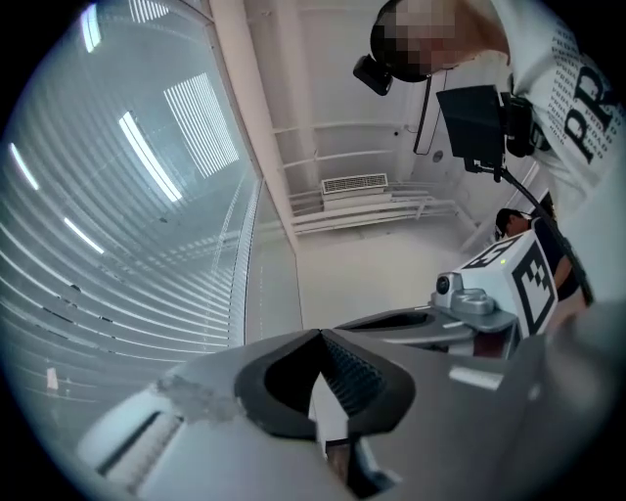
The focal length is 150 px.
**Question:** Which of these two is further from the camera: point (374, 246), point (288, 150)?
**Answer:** point (374, 246)

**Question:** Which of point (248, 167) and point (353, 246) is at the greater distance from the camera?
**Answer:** point (353, 246)

